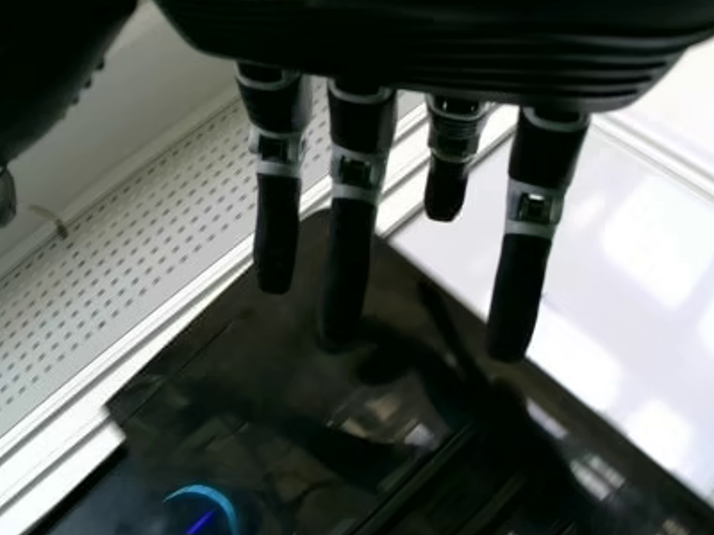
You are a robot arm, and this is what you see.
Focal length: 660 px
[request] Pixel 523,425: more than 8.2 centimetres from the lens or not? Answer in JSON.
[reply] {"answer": true}
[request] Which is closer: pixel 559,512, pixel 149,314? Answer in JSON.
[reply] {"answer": "pixel 559,512"}
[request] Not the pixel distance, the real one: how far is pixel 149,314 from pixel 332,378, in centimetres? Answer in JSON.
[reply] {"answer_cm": 51.5}
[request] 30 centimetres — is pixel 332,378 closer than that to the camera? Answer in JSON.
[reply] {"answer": true}
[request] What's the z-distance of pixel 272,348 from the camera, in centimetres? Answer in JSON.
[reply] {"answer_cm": 19.3}
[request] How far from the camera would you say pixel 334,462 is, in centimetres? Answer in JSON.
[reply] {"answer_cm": 16.8}
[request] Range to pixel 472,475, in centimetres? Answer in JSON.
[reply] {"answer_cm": 15.4}
